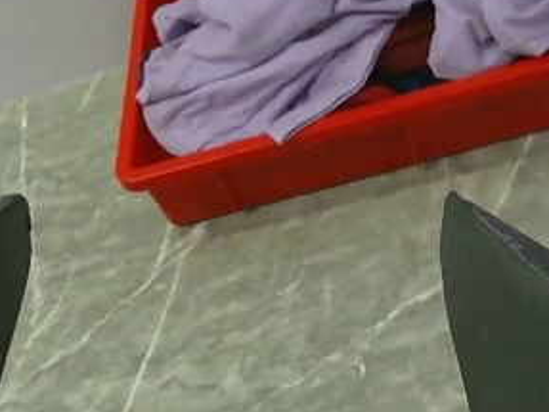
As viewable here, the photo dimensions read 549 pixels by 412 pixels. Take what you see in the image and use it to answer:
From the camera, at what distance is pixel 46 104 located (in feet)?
2.63

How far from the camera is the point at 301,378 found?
1.632ft

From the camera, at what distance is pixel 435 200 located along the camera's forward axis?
0.56 m

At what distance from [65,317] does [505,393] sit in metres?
0.52

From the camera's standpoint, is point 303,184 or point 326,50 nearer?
point 326,50

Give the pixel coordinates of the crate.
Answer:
[435, 127]

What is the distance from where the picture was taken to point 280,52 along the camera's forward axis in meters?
0.55

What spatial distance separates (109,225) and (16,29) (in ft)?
0.89

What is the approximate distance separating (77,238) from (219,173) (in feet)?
0.53

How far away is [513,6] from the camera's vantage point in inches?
20.00

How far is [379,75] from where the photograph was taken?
0.56m

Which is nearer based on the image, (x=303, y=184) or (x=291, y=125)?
(x=291, y=125)

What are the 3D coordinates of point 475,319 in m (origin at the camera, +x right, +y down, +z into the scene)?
(0.033, 0.018, 0.128)

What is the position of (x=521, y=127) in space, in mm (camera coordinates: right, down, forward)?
(184, -59, 563)

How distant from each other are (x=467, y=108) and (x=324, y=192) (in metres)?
0.13

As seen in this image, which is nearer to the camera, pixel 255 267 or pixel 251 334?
pixel 251 334

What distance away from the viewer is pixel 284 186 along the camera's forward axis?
1.926 feet

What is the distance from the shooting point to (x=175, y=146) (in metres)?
0.58
